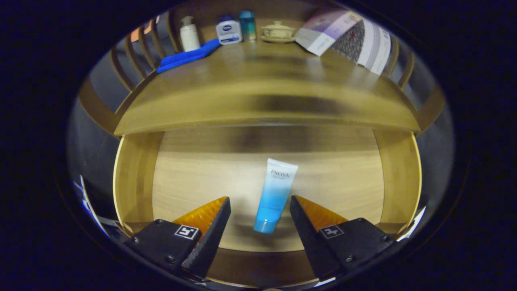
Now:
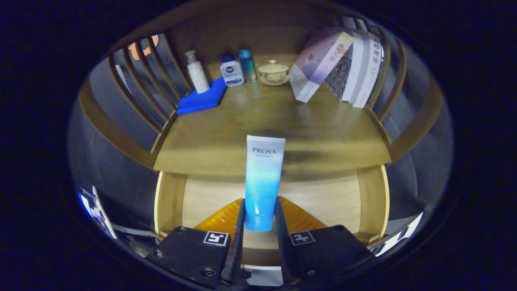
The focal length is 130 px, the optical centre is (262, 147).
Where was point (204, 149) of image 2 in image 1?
[177, 96]
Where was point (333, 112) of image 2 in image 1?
[349, 72]
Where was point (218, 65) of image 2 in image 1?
[215, 26]
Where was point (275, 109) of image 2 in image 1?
[280, 56]
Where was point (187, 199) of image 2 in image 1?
[157, 179]
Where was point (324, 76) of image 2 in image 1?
[339, 33]
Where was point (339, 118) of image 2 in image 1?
[358, 76]
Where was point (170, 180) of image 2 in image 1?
[134, 151]
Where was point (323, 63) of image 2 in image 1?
[337, 23]
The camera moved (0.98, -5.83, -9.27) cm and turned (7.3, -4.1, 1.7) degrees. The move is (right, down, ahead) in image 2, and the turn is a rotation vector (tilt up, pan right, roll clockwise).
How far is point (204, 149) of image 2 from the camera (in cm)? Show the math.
Same point in image 1: (177, 96)
Lens distortion: too large to triangulate
Estimated depth ~ 23.4 cm
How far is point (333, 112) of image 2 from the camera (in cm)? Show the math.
Same point in image 1: (349, 72)
Lens distortion: too large to triangulate
Estimated depth ~ 25.1 cm
